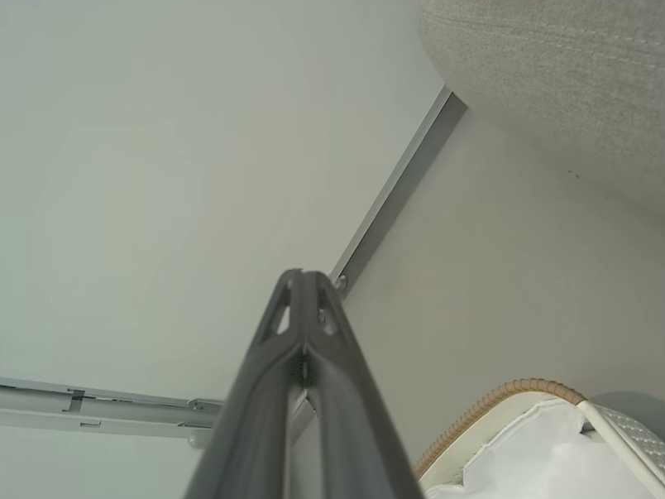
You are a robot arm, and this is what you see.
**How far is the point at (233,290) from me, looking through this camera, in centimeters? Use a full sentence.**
Looking through the camera, the point at (233,290) is about 75.3 cm away.

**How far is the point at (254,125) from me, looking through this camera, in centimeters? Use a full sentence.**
Looking through the camera, the point at (254,125) is about 59.8 cm away.

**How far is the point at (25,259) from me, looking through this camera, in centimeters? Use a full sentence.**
Looking through the camera, the point at (25,259) is about 60.6 cm away.

